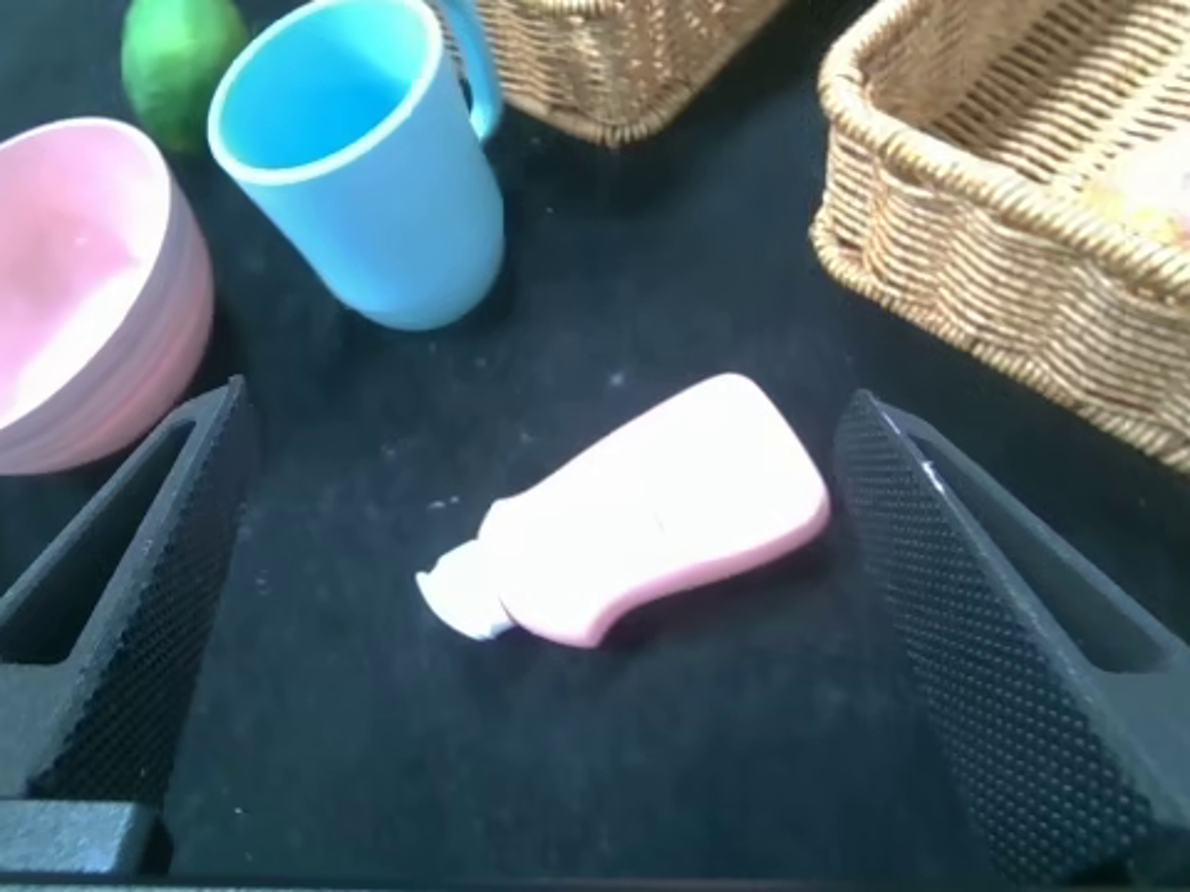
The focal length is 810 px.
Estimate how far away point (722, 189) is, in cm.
29.8
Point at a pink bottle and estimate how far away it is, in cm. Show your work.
Pixel: (685, 499)
Edge pixels: (443, 618), (798, 441)
Apparent span = sqrt((798 - 443)^2 + (618 - 441)^2) = 397 px
Real span: about 11.2 cm
Depth = focal length * real span / apparent span = 810 * 11.2 / 397 = 22.9 cm
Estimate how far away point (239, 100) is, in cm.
26.2
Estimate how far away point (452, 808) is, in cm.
23.0
